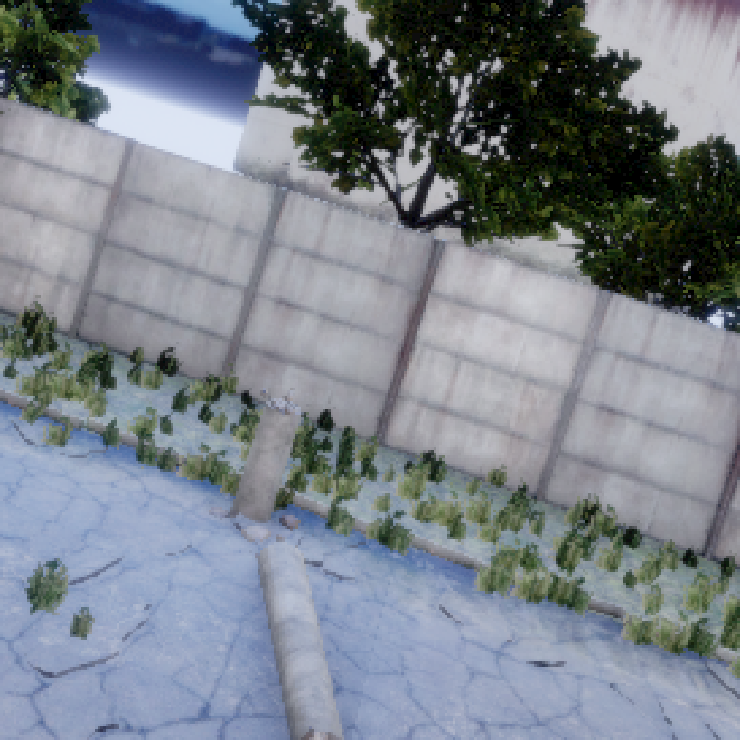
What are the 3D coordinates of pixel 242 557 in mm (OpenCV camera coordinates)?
(-1394, 1951, 10234)

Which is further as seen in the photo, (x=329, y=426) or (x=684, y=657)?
(x=329, y=426)

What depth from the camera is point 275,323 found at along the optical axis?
15.4 m

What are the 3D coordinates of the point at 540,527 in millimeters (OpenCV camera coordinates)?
(2589, 2221, 13684)

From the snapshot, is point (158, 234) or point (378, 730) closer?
point (378, 730)

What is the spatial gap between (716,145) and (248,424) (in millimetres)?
12828

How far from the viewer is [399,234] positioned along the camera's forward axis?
1469 centimetres

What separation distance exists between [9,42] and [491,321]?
1059 cm

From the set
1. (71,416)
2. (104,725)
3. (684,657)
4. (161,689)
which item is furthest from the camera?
(71,416)

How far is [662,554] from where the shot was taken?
1364 centimetres

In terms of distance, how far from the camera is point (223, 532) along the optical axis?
1064 cm

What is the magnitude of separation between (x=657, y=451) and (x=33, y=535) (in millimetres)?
10040

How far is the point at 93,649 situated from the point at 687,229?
48.0ft

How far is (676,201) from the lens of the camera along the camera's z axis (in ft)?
75.2

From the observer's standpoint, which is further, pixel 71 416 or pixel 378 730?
pixel 71 416

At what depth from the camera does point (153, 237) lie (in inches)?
603

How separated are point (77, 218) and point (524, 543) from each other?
943 cm

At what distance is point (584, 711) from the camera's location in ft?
31.0

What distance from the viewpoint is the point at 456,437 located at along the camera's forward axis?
15.4 meters

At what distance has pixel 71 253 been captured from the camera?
1567 cm

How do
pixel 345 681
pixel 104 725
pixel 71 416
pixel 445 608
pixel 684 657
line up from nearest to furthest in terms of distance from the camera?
pixel 104 725 < pixel 345 681 < pixel 445 608 < pixel 684 657 < pixel 71 416

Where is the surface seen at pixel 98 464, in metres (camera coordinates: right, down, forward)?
(-3.35, 1.06, 11.31)

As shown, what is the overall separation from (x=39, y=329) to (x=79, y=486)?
218 inches
